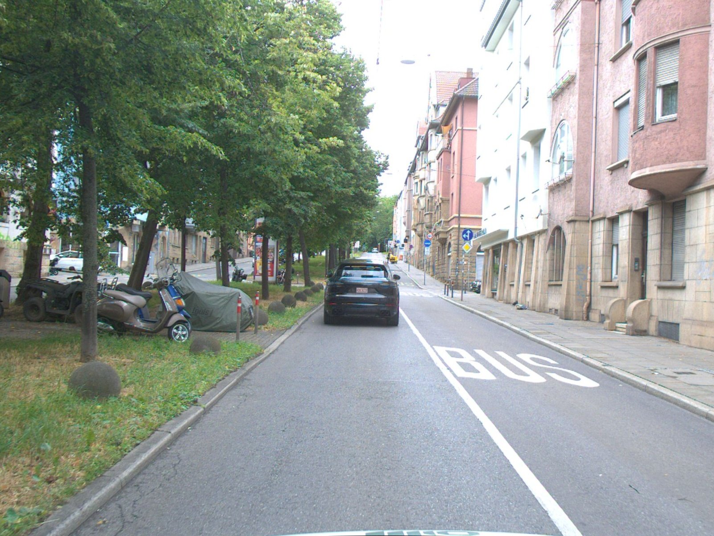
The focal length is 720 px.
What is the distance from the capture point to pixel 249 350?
11675mm

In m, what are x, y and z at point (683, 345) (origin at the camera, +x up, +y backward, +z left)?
(-1.61, -15.49, -7.14)

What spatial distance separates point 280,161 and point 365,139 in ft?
50.7

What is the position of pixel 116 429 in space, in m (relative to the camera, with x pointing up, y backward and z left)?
(-1.28, -6.08, 2.00)

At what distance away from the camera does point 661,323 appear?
17.5 metres

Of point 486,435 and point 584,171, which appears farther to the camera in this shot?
point 584,171

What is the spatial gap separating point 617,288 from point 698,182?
5.41m

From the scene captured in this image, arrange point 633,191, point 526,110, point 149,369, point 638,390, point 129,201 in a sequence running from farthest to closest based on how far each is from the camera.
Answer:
1. point 526,110
2. point 633,191
3. point 129,201
4. point 638,390
5. point 149,369

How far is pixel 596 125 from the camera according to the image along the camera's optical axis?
23.3 metres

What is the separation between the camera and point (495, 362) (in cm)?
1227

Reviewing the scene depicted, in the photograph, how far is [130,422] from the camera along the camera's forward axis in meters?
6.39

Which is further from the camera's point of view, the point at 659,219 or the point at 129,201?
the point at 659,219

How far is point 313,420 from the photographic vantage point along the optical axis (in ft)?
23.7

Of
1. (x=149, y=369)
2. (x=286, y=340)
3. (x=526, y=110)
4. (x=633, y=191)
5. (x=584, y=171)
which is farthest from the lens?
(x=526, y=110)

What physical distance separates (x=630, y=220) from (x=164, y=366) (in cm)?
1476

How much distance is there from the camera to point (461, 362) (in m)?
12.0

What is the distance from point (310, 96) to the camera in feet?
64.6

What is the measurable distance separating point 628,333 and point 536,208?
9315mm

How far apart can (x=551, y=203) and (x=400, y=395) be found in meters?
19.4

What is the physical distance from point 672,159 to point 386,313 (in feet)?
24.6

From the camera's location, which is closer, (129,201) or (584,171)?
(129,201)

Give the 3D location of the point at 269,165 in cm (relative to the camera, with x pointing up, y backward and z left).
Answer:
(220, -1621, 196)

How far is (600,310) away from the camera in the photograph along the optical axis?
22.1m
